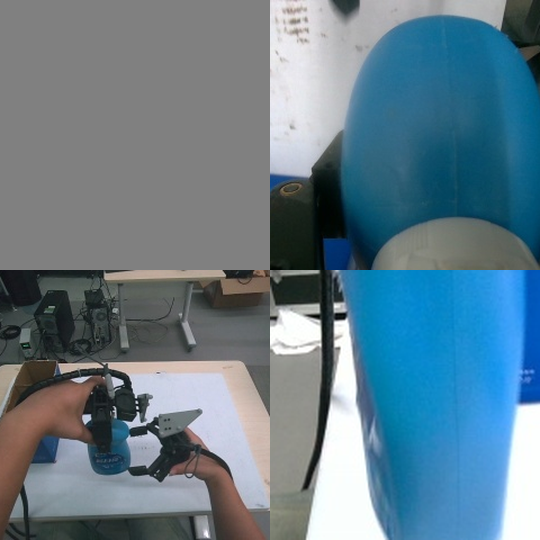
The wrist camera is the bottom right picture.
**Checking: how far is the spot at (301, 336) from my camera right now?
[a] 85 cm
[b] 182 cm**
b

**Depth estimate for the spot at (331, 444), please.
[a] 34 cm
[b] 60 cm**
a

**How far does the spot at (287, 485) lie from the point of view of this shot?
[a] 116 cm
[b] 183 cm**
a

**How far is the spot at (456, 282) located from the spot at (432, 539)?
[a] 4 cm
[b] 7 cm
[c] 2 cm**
b

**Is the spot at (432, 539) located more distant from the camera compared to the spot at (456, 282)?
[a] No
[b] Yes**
b

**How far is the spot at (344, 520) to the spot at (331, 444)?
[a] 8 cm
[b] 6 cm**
a

